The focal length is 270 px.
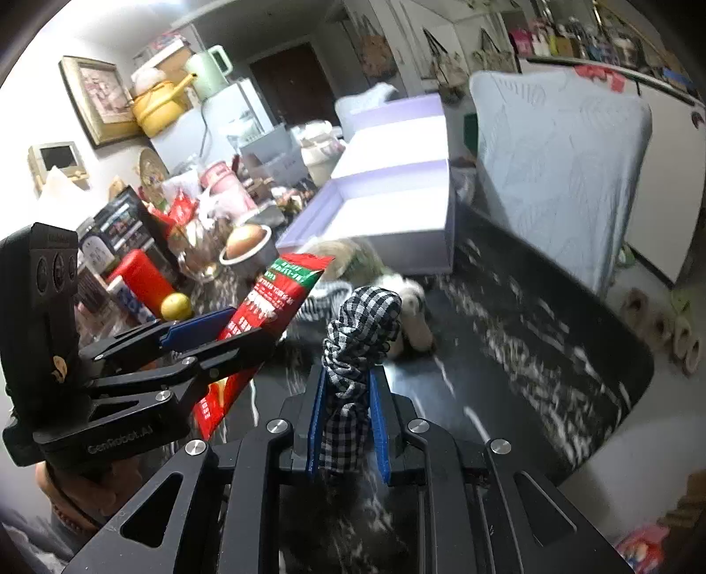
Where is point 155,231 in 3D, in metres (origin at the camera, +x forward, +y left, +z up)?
(0.469, 0.420, 0.153)

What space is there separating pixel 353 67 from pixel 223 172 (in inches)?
122.55

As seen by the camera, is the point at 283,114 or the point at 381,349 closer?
the point at 381,349

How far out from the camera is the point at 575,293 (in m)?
0.205

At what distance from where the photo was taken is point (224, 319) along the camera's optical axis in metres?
0.173

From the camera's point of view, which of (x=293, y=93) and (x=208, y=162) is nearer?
(x=208, y=162)

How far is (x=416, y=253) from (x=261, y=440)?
0.844ft

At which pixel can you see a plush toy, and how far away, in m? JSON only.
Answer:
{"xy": [411, 318], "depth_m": 0.216}

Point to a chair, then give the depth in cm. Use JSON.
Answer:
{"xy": [561, 177], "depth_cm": 35.7}

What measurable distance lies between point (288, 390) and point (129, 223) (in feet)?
1.646

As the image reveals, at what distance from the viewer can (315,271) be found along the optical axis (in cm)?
14.7

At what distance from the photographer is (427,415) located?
0.634 feet

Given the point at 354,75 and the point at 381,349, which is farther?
the point at 354,75

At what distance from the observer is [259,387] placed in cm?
27.1

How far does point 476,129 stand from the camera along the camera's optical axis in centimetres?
160.7

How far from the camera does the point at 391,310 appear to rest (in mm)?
117

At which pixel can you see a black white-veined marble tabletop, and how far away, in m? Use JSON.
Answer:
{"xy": [521, 318], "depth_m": 0.216}

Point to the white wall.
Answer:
(40, 111)

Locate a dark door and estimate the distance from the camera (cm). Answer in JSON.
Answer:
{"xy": [291, 84], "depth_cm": 282.9}

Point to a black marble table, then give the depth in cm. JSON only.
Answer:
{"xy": [552, 309], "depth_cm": 20.7}

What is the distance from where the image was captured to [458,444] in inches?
2.77

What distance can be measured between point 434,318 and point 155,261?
1.814 ft

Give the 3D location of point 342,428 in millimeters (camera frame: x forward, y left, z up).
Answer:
(110, 3, -56)
